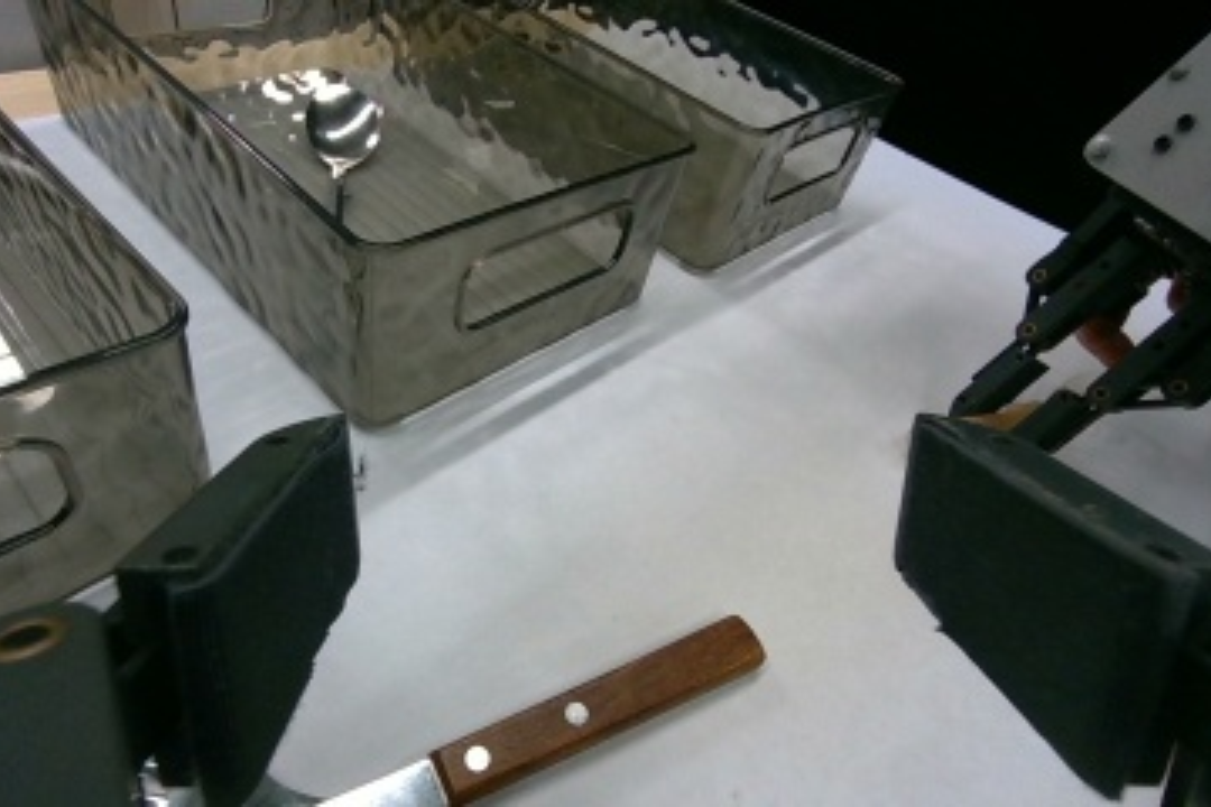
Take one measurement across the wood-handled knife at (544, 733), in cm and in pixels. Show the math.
Physical size ~ 1.3 cm
Edges: (533, 708), (557, 760)
Apparent size = sqrt((557 - 533)**2 + (760 - 708)**2) = 57 px
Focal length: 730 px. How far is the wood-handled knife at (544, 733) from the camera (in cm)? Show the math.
Distance = focal length * physical size / apparent size = 730 * 1.3 / 57 = 16.6 cm
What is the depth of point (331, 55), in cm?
42.5
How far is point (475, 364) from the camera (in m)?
0.266
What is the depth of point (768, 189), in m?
0.348
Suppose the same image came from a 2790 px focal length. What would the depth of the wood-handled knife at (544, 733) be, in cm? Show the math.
Distance = focal length * physical size / apparent size = 2790 * 1.3 / 57 = 63.6 cm
